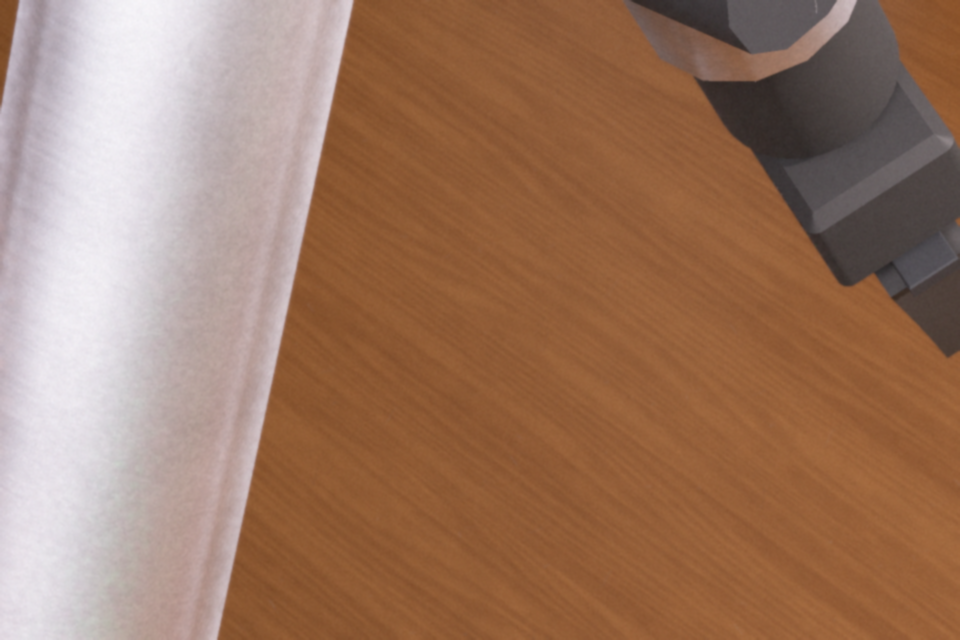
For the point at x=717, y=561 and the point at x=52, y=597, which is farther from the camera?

the point at x=717, y=561

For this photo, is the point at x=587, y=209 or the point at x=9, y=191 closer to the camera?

the point at x=9, y=191

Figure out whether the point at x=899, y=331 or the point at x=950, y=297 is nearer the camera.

the point at x=950, y=297

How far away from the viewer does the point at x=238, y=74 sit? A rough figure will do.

~64 centimeters

